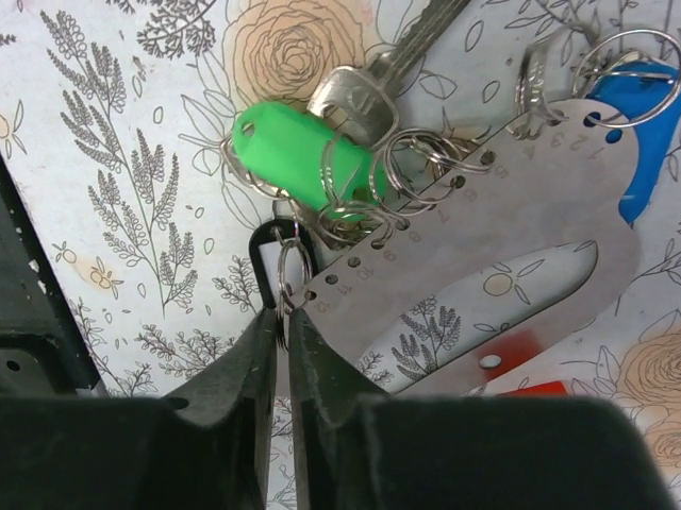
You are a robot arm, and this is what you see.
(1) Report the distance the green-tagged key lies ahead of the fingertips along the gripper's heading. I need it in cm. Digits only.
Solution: 2.8
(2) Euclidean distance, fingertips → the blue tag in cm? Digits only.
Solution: 11.5
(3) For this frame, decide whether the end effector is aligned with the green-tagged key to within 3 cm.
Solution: Nope
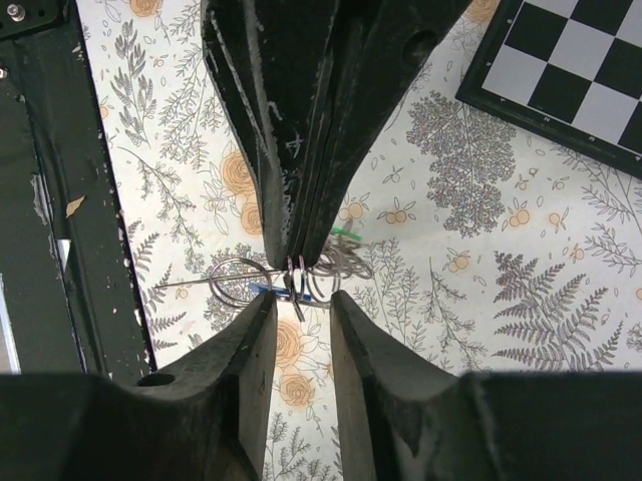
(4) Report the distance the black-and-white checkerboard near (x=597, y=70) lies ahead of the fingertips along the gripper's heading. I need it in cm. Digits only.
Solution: 22.2
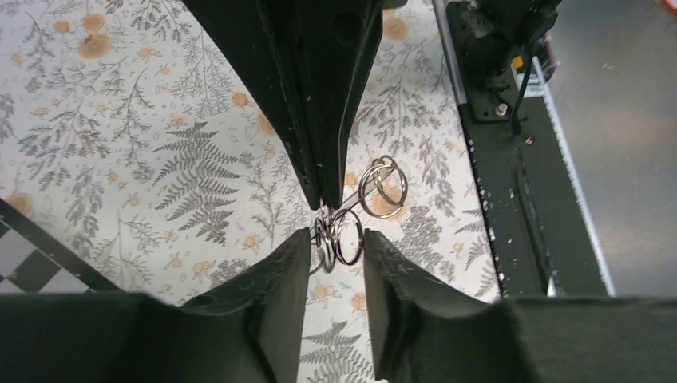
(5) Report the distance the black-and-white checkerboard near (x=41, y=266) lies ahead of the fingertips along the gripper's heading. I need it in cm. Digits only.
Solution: 7.9
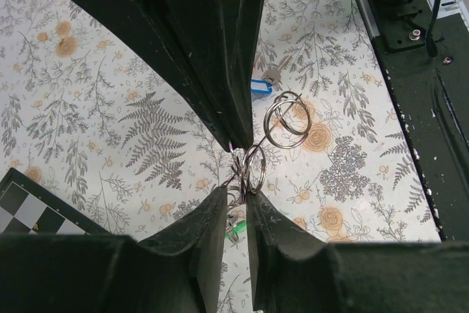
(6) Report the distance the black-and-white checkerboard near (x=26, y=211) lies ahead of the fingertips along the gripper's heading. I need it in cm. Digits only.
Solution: 10.5
